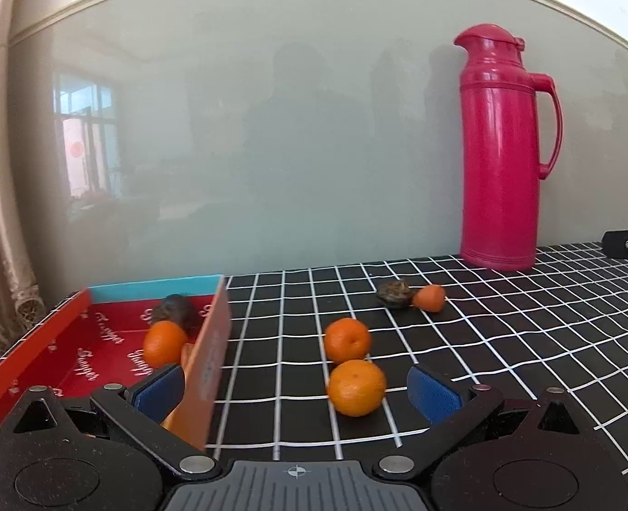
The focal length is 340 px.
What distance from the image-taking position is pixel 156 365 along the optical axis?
0.851ft

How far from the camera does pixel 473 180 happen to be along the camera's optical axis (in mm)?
478

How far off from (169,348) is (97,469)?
0.231 m

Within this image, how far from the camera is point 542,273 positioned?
44.3cm

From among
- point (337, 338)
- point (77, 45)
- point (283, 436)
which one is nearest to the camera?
point (283, 436)

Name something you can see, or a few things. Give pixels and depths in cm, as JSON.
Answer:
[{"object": "small orange fruit", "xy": [430, 298], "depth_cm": 35.2}, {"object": "black checked cloth", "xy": [525, 334], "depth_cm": 29.5}, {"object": "tall pink thermos", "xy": [502, 151], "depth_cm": 43.2}, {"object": "red-lined box", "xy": [69, 320], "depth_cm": 28.0}, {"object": "dark wrinkled fruit", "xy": [395, 293], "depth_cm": 36.9}]

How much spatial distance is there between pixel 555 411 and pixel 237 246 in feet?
1.689

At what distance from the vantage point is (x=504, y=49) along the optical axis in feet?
1.286

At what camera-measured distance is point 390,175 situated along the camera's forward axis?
1.762ft

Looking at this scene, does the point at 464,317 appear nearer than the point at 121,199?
Yes

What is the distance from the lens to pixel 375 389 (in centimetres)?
20.8

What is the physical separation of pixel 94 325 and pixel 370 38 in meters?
0.577

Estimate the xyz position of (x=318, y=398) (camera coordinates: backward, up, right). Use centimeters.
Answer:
(-24.0, -10.7, 0.4)

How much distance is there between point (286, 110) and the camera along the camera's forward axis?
0.498m

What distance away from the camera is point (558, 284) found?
1.320ft

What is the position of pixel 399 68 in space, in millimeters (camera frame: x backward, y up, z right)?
(-492, 311, 143)

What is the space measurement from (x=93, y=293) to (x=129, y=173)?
25.4cm

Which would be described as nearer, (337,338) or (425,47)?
(337,338)
